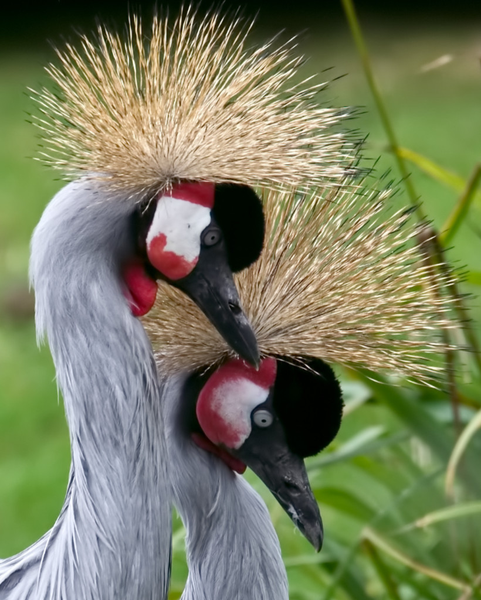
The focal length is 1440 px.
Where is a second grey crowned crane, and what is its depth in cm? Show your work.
Pixel: (302, 326)
Opposite edges: (185, 599), (383, 191)
Apparent size = sqrt((383 - 185)**2 + (599 - 191)**2) = 454 px
Actual size ~ 22.0 cm
Distance = focal length * actual size / apparent size = 1440 * 22.0 / 454 = 69.8 cm
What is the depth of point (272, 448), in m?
0.68
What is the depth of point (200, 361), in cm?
69.6
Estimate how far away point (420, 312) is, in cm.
71.0
